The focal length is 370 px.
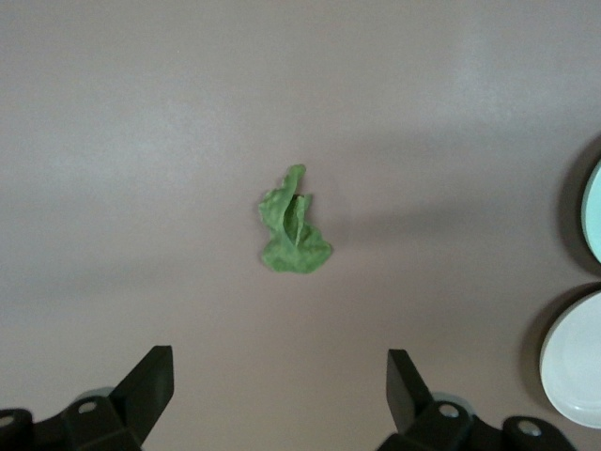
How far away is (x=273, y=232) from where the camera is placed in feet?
1.359

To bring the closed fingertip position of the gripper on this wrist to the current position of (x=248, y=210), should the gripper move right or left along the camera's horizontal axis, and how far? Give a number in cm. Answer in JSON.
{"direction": "left", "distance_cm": 5.3}

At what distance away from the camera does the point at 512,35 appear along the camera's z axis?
383mm

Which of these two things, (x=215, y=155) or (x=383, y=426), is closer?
(x=215, y=155)

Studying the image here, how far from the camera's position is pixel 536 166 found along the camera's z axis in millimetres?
414

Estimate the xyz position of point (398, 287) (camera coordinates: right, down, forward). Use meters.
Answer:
(0.116, 0.071, 0.444)

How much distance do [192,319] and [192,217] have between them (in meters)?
0.129

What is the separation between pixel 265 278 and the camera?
43.7cm

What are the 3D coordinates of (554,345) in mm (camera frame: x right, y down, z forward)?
(315, 145, 453)

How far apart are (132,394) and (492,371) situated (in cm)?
48.6

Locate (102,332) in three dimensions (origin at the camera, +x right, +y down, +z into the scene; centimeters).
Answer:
(-24.9, 12.7, 44.8)

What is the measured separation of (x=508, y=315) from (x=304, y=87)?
1.219 ft

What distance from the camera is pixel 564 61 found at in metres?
0.390

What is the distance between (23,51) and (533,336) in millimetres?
675

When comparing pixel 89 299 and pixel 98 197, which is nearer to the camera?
pixel 98 197

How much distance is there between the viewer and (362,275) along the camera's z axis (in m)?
0.439

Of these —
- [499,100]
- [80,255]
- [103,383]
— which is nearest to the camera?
[499,100]

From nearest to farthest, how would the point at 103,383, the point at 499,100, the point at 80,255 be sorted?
the point at 499,100, the point at 80,255, the point at 103,383

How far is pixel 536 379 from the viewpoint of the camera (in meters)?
0.477

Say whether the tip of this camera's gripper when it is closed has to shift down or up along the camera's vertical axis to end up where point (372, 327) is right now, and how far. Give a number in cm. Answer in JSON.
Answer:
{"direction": "down", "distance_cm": 6.0}

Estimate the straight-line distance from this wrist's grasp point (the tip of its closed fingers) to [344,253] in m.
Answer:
0.276

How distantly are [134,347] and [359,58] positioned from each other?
0.432 meters

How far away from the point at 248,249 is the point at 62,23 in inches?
11.92

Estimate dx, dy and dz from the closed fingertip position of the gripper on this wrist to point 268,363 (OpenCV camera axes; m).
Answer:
(-0.035, 0.108, 0.299)

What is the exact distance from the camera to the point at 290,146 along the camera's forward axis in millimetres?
403

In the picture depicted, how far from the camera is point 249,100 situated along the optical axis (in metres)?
0.391

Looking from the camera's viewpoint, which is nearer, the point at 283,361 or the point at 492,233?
the point at 492,233
